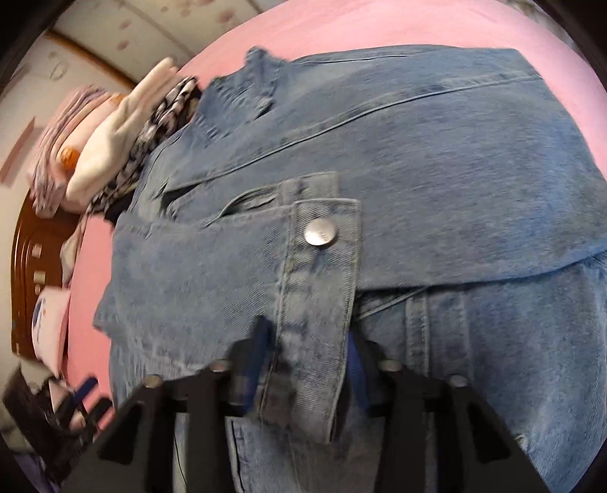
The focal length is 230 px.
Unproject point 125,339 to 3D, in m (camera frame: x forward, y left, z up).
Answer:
(0.221, 0.234, -0.101)

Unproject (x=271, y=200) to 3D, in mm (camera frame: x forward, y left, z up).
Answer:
(157, 24, 43)

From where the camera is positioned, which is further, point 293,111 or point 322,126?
point 293,111

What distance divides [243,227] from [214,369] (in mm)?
103

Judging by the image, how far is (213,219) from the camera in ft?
0.581

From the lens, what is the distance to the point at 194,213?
19.8 centimetres

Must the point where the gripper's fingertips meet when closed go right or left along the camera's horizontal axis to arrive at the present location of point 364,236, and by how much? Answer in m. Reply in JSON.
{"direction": "right", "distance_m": 0.030}

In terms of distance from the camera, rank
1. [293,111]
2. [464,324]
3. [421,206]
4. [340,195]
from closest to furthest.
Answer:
[464,324] → [421,206] → [340,195] → [293,111]

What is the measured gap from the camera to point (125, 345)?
0.220 meters

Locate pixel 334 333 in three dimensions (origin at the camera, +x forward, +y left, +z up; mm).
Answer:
(110, -14, -36)

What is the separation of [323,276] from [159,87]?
48.5 centimetres

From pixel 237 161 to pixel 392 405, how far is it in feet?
0.688

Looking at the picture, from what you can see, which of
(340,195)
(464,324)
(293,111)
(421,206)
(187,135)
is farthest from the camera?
(187,135)

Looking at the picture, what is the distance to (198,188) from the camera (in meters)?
0.203

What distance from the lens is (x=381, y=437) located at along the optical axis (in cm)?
8.4

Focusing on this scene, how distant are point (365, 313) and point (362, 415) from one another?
0.053m

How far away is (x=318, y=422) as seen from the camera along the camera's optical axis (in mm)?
99

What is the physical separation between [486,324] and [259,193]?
16.5 cm

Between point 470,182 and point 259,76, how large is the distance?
26.5cm

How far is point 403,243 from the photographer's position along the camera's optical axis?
10.8 cm

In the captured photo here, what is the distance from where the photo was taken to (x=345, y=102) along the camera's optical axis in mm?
155

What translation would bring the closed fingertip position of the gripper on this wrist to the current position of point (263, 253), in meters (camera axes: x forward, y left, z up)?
(0.012, 0.027, 0.042)

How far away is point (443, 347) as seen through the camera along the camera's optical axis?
0.287 ft

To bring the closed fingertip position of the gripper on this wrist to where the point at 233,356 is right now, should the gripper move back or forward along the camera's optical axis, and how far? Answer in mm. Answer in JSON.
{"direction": "back", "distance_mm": 43}

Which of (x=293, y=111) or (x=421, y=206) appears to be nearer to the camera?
(x=421, y=206)

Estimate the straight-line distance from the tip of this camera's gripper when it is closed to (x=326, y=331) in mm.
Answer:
19

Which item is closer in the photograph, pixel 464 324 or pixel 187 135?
pixel 464 324
